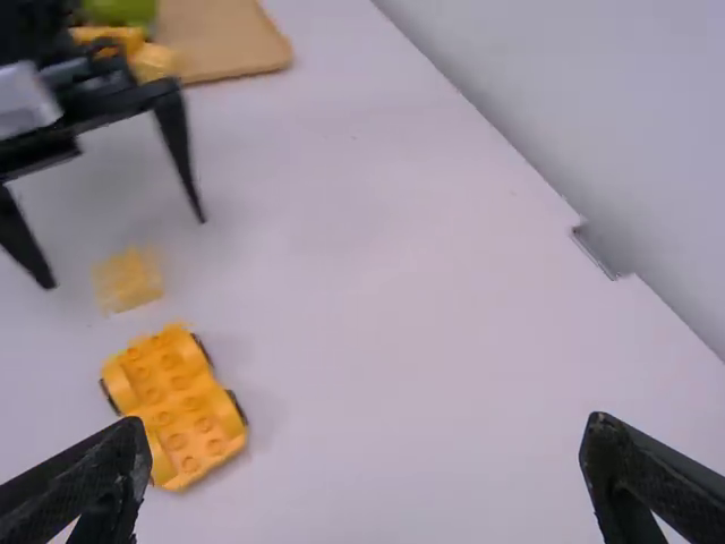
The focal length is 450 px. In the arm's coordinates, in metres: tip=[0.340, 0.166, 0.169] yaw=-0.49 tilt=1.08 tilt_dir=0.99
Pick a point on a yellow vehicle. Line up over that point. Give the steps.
Yellow vehicle: at (160, 380)
Going straight down, the gripper lands at: (313, 535)
Error right in the image ≈ -0.102 m
Error up in the image ≈ 0.081 m
Image right, in the arm's axes = (cos(yaw), sin(yaw)) = (cos(-0.49), sin(-0.49)) = (0.882, -0.471)
Image up, in the arm's axes = (-sin(yaw), cos(yaw)) = (0.471, 0.882)
Move = error right * image right + error up * image up = -0.102 * (0.882, -0.471) + 0.081 * (0.471, 0.882) = (-0.052, 0.119) m
Target = tip + move = (0.340, 0.166) + (-0.052, 0.119) = (0.288, 0.285) m
Distance to move = sqrt((-0.052)^2 + 0.119^2) = 0.130 m
Lined up already (within 0.02 m)? 0.130 >= 0.02, so no
